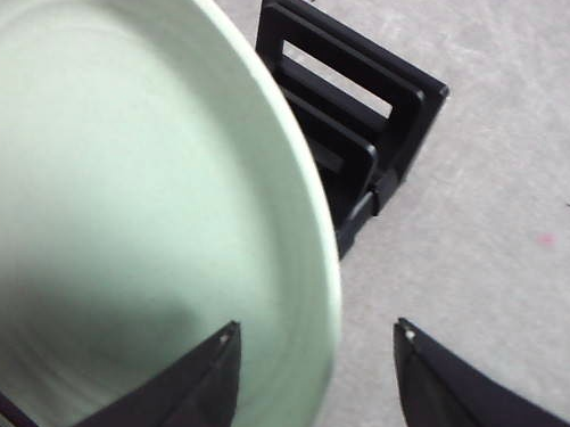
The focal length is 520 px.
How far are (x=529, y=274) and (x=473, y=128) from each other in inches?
4.71

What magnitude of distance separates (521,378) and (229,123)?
218 millimetres

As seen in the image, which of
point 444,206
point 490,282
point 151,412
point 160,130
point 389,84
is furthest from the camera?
point 444,206

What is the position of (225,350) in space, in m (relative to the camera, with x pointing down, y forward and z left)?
(0.030, 0.114, 0.013)

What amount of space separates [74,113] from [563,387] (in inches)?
10.55

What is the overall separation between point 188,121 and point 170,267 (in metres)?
0.045

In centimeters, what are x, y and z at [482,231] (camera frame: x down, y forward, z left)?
(1.1, 31.9, -12.5)

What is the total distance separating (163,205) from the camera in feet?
0.536

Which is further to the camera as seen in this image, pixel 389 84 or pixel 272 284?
pixel 389 84

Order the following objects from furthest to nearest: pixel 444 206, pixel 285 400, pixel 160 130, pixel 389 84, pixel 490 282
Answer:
1. pixel 444 206
2. pixel 490 282
3. pixel 389 84
4. pixel 160 130
5. pixel 285 400

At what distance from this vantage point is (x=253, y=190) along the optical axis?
0.150 metres

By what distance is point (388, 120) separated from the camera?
0.947 feet

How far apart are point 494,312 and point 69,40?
0.248 metres

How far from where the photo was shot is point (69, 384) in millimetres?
181

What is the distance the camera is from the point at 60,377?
182 mm

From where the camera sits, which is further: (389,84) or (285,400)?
(389,84)

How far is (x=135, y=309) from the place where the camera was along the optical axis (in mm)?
169

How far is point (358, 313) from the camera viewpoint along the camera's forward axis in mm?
281

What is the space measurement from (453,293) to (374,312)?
0.162 feet

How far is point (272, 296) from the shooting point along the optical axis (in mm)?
150

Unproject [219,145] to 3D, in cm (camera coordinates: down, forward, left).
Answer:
(-2.0, 15.3, 1.9)

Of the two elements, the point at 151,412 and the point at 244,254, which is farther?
the point at 244,254

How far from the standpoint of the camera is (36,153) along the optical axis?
0.173 m
